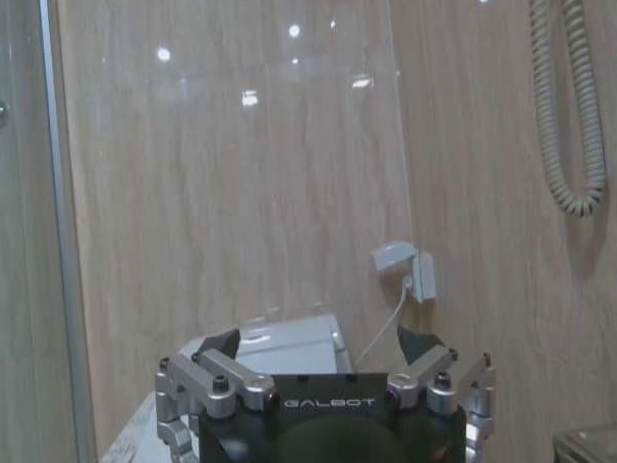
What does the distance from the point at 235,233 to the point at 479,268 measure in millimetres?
671

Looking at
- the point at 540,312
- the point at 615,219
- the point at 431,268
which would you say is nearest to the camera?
the point at 615,219

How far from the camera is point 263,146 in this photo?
101.8 centimetres

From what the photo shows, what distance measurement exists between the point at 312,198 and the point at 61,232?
0.756 meters

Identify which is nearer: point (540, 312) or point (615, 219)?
point (615, 219)

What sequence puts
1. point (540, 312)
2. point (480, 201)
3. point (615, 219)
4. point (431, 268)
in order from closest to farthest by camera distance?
point (615, 219) < point (540, 312) < point (480, 201) < point (431, 268)

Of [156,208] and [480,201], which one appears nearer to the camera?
[480,201]

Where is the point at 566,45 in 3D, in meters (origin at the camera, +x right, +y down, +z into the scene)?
(0.306, -0.165, 0.386)

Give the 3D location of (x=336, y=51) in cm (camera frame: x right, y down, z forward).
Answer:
(8.7, -42.4, 103.0)

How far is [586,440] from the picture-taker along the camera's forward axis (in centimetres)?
28.9

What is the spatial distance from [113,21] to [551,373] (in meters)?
1.304

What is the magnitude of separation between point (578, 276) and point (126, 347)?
42.58 inches

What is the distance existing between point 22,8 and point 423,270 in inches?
52.42

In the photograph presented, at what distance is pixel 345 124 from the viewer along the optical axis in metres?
1.007

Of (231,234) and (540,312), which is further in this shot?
(231,234)

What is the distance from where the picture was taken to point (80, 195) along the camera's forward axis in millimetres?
1016

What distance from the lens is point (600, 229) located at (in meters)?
0.366

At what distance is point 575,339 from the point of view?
42.0cm

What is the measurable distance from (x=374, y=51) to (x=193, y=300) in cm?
80.4

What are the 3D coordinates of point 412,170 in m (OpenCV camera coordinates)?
(0.314, -0.138, 0.987)

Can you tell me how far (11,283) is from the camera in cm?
83.0

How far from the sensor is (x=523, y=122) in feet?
1.565

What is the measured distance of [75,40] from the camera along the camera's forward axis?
103.1 cm
